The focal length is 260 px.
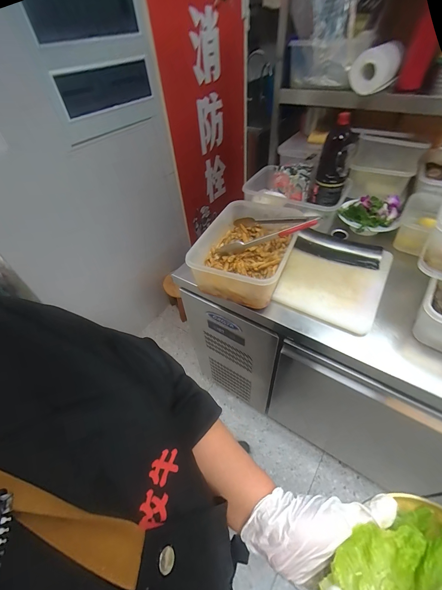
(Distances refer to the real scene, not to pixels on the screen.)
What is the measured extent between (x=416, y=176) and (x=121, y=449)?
3.574ft

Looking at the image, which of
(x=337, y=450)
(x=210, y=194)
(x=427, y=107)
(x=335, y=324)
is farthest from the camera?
(x=210, y=194)

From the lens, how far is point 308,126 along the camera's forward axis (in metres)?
1.027

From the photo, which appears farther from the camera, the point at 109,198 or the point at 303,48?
the point at 109,198

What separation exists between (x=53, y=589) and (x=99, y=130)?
117.1 centimetres

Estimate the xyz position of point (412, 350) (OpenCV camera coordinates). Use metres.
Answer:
(0.446, 0.128, 0.597)

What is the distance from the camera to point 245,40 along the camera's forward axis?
1.221 metres

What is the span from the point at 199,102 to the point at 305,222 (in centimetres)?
93.0

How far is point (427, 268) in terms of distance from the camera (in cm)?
60.2

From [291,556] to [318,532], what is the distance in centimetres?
3.4

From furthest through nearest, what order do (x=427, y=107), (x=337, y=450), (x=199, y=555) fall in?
1. (x=337, y=450)
2. (x=427, y=107)
3. (x=199, y=555)

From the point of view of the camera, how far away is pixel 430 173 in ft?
2.938

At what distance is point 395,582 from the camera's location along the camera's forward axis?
22.0cm

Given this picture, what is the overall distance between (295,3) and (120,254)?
5.332 ft

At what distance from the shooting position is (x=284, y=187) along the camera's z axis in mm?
975

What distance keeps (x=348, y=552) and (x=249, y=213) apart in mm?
791

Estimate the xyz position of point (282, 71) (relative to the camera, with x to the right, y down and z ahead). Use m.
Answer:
(0.199, -0.723, 0.833)

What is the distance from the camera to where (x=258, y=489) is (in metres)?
0.268

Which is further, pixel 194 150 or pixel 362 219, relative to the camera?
pixel 194 150

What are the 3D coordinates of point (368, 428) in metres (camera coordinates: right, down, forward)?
(0.608, 0.551, 1.060)

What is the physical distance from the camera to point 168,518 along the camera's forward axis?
0.182 metres

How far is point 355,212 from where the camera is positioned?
33.57 inches

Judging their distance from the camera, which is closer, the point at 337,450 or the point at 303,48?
the point at 303,48
